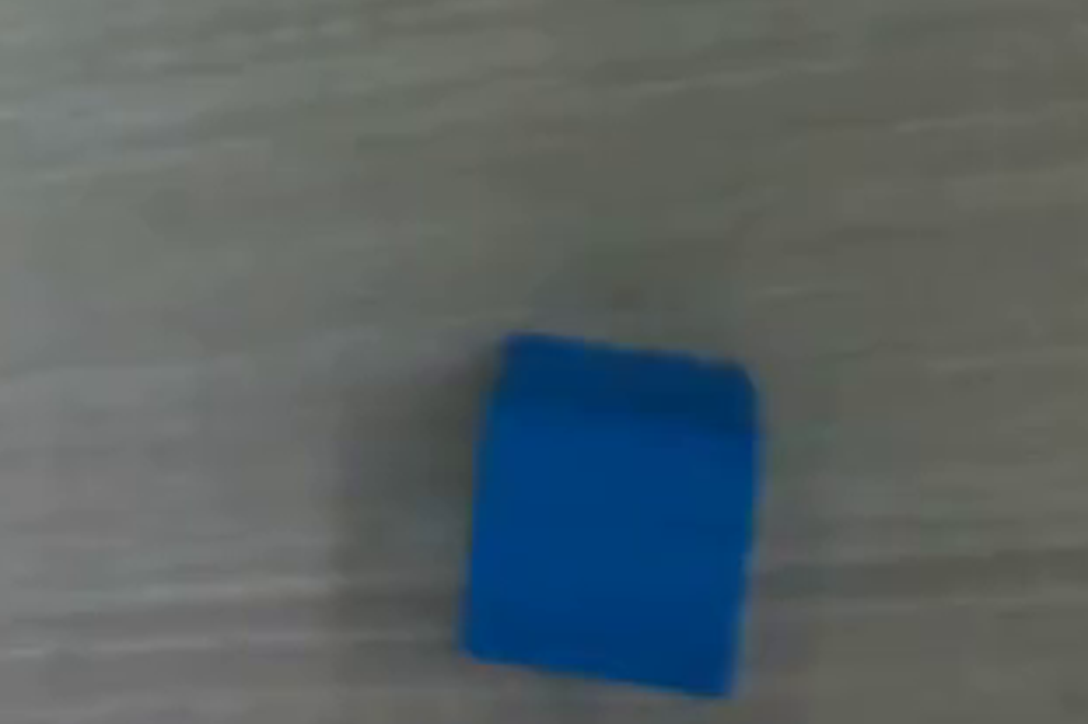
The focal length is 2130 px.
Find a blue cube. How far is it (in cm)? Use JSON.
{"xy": [613, 452], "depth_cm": 19.6}
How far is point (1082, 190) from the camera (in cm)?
21.4
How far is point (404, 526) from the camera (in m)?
0.227
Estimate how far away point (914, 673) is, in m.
0.222
